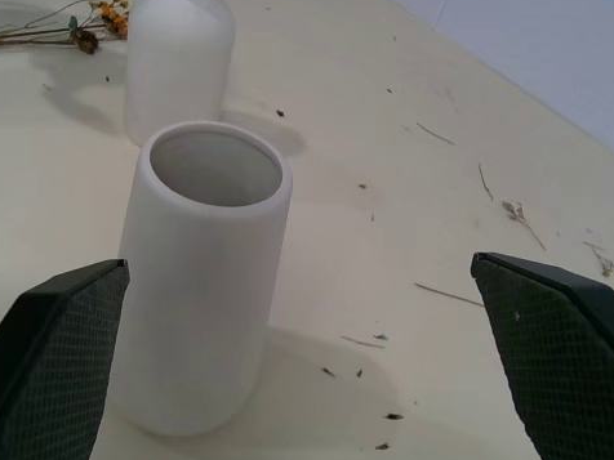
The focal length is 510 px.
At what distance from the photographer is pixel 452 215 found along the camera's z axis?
39.7 centimetres

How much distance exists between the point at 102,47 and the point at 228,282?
35.3 centimetres

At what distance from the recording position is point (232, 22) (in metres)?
0.328

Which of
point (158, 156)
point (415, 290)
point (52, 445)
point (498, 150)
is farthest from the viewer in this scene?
point (498, 150)

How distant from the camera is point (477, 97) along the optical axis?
1.945 feet

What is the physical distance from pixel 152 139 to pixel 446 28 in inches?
25.80

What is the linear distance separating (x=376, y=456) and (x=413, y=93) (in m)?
0.412

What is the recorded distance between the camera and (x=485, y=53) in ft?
2.249

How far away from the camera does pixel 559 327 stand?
0.258ft

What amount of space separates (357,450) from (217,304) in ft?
0.346

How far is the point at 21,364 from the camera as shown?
0.061m

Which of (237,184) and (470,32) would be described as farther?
(470,32)

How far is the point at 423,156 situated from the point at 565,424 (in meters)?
0.393

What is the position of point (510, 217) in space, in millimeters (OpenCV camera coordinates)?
(160, -10, 416)

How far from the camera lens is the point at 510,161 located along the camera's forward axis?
492 millimetres

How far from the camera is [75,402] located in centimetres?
7.3

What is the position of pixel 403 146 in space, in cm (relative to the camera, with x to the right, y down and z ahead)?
(8.4, -7.4, 45.7)

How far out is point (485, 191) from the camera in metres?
0.436

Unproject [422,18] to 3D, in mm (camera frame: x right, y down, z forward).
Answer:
(167, -308, 749)

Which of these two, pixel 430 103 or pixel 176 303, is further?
pixel 430 103

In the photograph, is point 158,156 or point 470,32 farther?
point 470,32

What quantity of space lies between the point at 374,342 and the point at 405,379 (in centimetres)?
2.5

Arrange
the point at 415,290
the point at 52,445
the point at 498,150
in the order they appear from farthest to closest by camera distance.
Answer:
the point at 498,150 > the point at 415,290 > the point at 52,445
